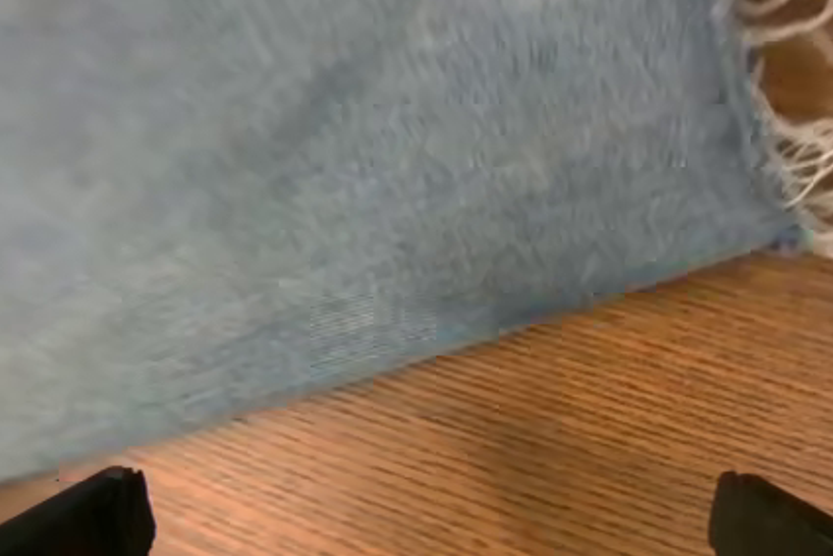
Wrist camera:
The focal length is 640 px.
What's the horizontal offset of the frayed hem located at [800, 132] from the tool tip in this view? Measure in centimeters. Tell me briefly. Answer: About 7.2 cm to the right.
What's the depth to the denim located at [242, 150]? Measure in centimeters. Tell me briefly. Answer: About 15.6 cm.
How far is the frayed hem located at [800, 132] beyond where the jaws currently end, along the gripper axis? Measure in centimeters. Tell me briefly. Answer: Looks like 5.1 cm.
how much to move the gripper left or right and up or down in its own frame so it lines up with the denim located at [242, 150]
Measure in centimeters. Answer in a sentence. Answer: Move the gripper 4.6 cm to the left and 3.2 cm up.
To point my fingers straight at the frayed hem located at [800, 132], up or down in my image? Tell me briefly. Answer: Up.
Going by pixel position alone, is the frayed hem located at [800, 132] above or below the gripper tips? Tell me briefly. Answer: In the image, the frayed hem located at [800, 132] is above the gripper tips.
